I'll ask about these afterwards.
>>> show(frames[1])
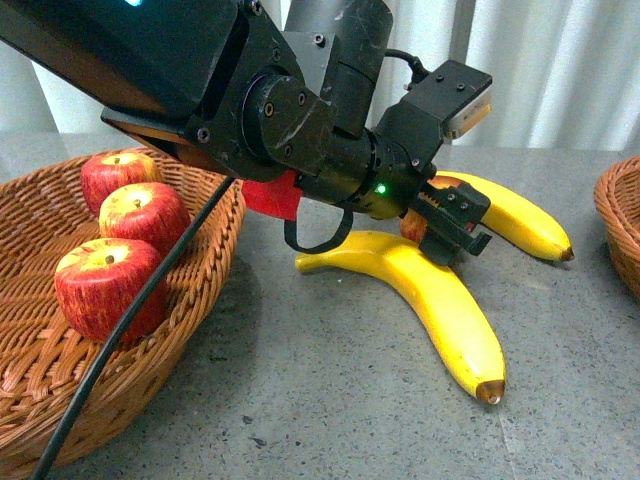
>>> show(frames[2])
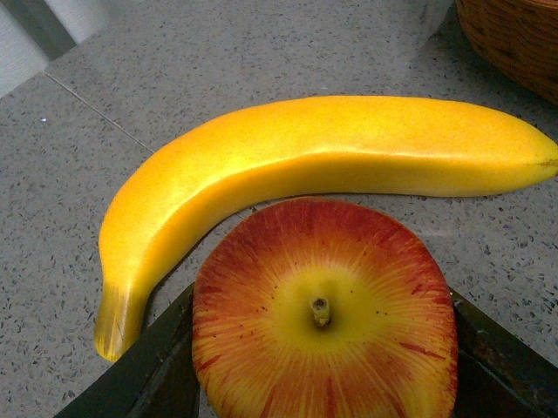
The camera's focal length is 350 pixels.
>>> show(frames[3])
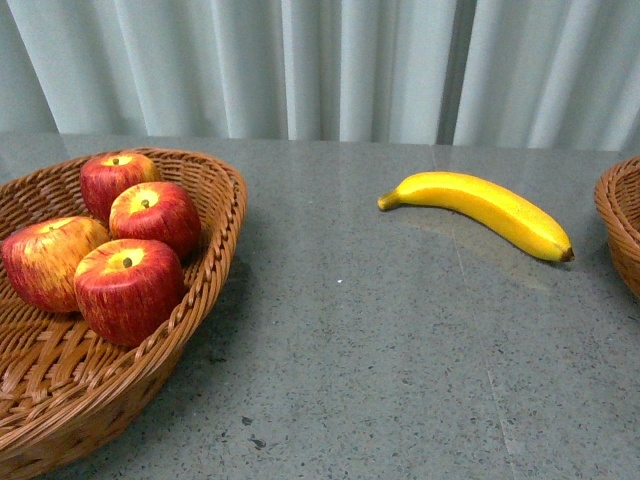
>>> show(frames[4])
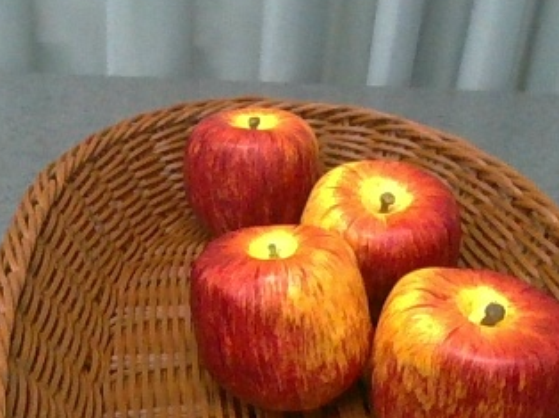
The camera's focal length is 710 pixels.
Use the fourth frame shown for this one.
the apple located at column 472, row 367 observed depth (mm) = 234
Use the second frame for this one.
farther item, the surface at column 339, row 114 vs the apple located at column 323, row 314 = surface at column 339, row 114
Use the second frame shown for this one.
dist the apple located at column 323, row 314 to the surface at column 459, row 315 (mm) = 33
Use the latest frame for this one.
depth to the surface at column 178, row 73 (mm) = 662
